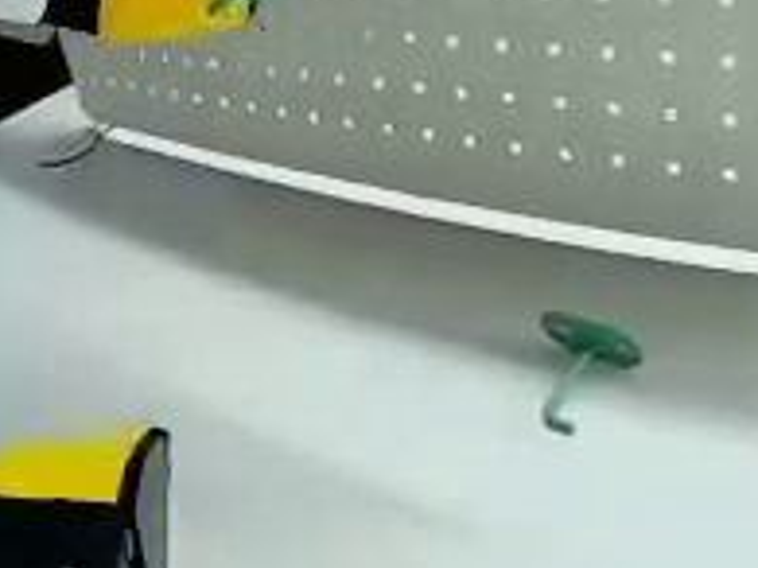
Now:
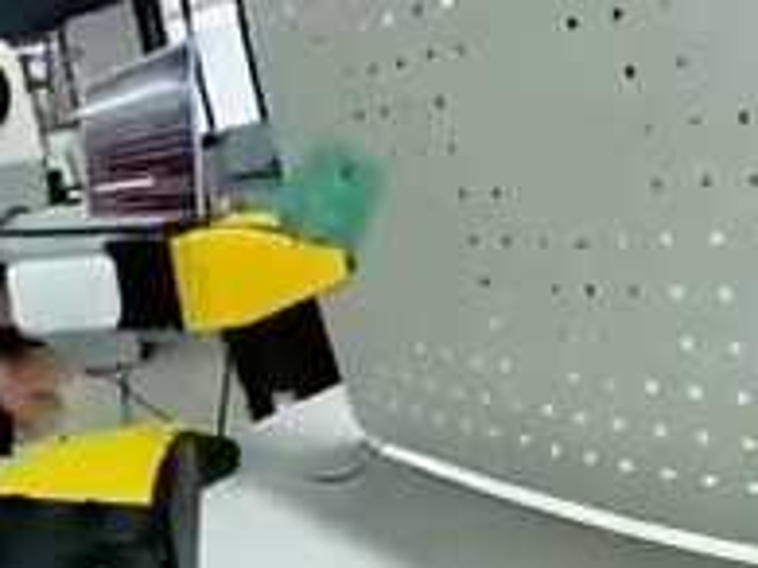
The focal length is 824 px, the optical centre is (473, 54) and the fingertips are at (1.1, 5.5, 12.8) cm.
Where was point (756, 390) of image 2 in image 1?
[473, 85]
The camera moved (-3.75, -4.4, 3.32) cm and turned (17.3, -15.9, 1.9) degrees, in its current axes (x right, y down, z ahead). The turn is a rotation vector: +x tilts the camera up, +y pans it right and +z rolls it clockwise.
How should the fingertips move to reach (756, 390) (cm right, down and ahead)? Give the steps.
Match in image 1: (473, 85)
Lens distortion: too large to triangulate
Estimated depth ~ 33.0 cm
Right of the camera ~ 12.6 cm
Down from the camera ~ 15.0 cm
Offset = (right, down, depth) - fingertips = (12.6, 15.0, 33.0) - (1.1, 5.5, 12.8) = (11.5, 9.5, 20.2) cm
Between the fingers? no
